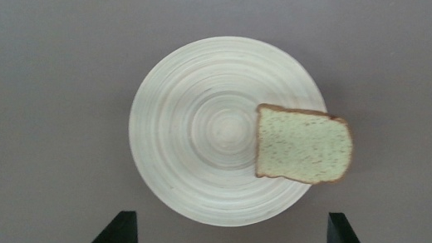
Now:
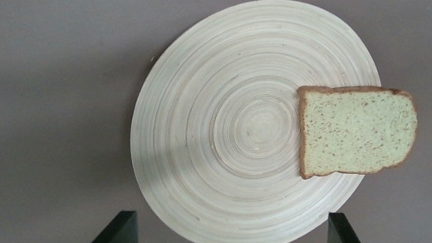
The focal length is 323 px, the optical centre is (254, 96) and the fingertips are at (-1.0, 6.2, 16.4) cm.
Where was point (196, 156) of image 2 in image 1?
[177, 141]
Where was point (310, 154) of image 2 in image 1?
[262, 157]
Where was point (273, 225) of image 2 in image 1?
[231, 209]
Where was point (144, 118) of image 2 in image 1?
[140, 107]
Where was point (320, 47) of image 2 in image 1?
[275, 74]
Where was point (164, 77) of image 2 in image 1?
[155, 82]
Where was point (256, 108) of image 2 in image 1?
[225, 115]
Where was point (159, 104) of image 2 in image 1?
[152, 99]
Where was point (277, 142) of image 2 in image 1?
[241, 144]
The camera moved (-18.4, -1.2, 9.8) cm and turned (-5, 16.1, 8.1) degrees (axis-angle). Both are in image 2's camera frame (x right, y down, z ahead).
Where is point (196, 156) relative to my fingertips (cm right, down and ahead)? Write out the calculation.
In image 1: (177, 141)
Lens distortion: small
With the camera's turn undone = (177, 141) rotated by (5, -16.1, -8.1) degrees = (79, 134)
Shift in x = 79 − 196 = -117 px
Pixels from centre = 79 − 254 = -175 px
Depth = (focal length × move right − pixels from centre × move ahead) ÷ shift = (323 × (-18.4) − (-175) × 9.8) ÷ (-117) = (-5943.2 − (-1715)) ÷ (-117) = -4228.2 ÷ (-117) = 36.1 cm
Right of the camera = (x − centre x) × depth ÷ focal length = (196 − 254) × 36.1 ÷ 323 = -6.5 cm
Down from the camera = (y − centre y) × depth ÷ focal length = (156 − 96) × 36.1 ÷ 323 = 6.7 cm
From the fingertips = (right, down, depth) − fingertips = (-6.5, 6.7, 36.1) − (-1.0, 6.2, 16.4) = (-5.5, 0.5, 19.7) cm
Would closing now pinch that exact spot? no
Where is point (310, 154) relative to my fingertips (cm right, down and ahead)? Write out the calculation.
In image 1: (262, 157)
Lens distortion: small
With the camera's turn undone = (262, 157) rotated by (5, -16.1, -8.1) degrees = (177, 134)
Shift in x = 177 − 310 = -133 px
Pixels from centre = 177 − 254 = -77 px
Depth = (focal length × move right − pixels from centre × move ahead) ÷ shift = (323 × (-18.4) − (-77) × 9.8) ÷ (-133) = (-5943.2 − (-754.6)) ÷ (-133) = -5188.6 ÷ (-133) = 39.0 cm
Right of the camera = (x − centre x) × depth ÷ focal length = (310 − 254) × 39.0 ÷ 323 = 6.8 cm
Down from the camera = (y − centre y) × depth ÷ focal length = (154 − 96) × 39.0 ÷ 323 = 7.0 cm
From the fingertips = (right, down, depth) − fingertips = (6.8, 7.0, 39.0) − (-1.0, 6.2, 16.4) = (7.8, 0.8, 22.6) cm
Would closing now pinch that exact spot? no
